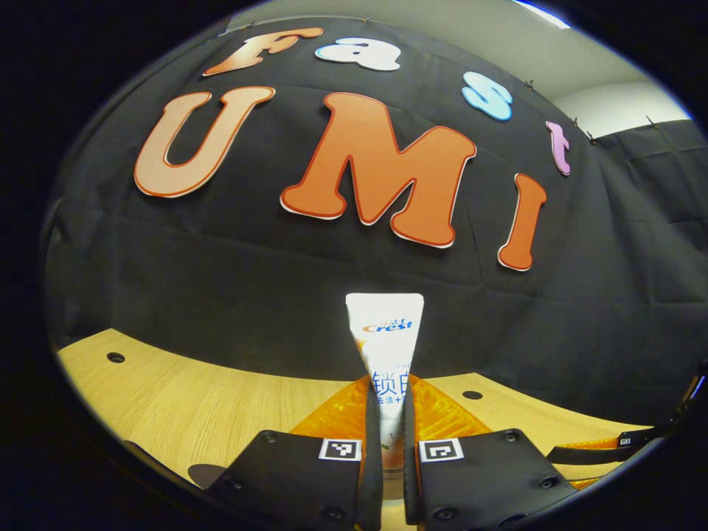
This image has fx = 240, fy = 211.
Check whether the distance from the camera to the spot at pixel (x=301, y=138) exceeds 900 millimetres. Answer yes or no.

No

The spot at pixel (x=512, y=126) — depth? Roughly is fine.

49 centimetres from the camera.

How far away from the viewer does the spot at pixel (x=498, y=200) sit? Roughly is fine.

It's about 52 centimetres away.

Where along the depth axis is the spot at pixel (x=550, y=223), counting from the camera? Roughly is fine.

58 centimetres, roughly.

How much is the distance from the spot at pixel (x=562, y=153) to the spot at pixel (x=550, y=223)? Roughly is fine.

About 40 centimetres.

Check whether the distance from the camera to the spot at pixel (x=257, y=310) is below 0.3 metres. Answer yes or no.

No

